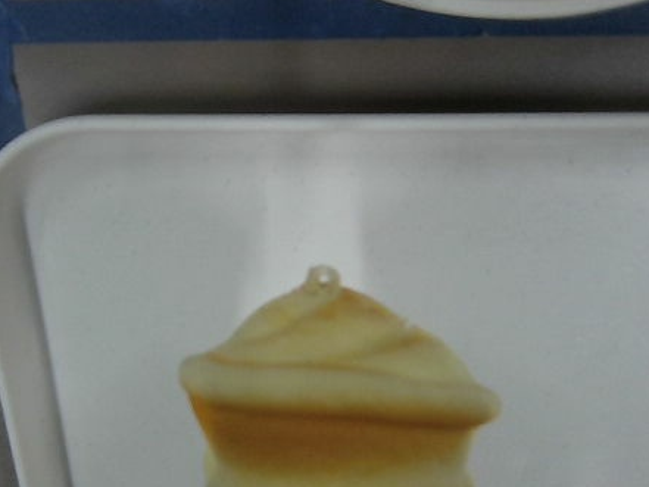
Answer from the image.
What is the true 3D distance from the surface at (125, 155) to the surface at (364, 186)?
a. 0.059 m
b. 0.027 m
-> a
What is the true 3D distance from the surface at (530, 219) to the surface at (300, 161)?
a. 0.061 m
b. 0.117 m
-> a
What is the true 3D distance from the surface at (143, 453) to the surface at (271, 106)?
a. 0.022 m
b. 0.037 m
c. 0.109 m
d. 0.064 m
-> c
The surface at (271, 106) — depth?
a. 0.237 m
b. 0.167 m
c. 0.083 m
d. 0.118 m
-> b
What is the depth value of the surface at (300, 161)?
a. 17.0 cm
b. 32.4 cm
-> a
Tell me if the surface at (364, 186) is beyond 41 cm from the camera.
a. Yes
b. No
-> b
